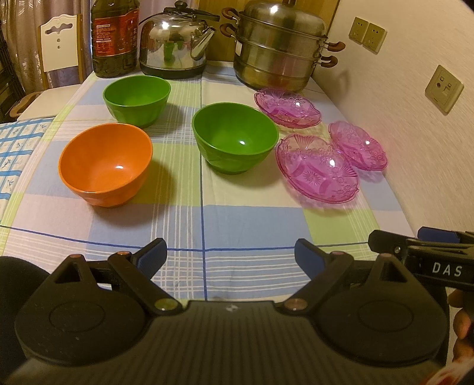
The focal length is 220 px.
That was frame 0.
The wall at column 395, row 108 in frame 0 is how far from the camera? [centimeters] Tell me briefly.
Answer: About 43.3 centimetres from the camera.
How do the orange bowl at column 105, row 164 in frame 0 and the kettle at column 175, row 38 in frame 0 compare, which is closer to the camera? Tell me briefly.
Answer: Pretty sure it's the orange bowl.
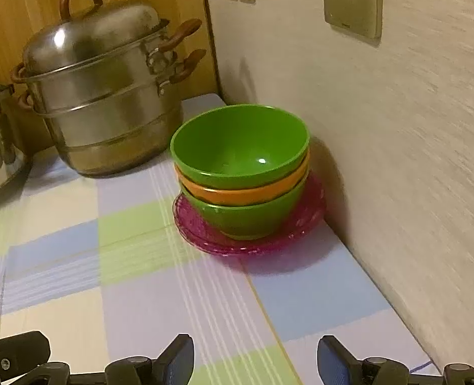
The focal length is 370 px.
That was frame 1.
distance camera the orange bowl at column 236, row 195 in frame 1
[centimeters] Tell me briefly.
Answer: Estimated at 36.8 centimetres.
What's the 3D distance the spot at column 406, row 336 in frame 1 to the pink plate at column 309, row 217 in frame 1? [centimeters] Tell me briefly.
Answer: Just about 17.0 centimetres.
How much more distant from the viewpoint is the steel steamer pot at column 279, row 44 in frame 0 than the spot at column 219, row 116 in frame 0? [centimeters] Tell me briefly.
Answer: Something like 8.2 centimetres.
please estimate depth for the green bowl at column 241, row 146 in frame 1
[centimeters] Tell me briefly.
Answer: Somewhere near 47.7 centimetres.
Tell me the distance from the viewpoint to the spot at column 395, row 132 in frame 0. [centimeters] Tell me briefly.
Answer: About 44.5 centimetres from the camera.
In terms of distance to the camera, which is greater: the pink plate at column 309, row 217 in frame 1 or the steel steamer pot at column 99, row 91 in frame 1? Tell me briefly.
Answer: The steel steamer pot is deeper.
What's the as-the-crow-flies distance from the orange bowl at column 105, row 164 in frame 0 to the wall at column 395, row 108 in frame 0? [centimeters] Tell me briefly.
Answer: Just about 67.5 centimetres.
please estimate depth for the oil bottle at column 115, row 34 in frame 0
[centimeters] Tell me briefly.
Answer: 45.8 centimetres.
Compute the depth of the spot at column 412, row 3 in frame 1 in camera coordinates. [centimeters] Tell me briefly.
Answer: That's 23.3 centimetres.
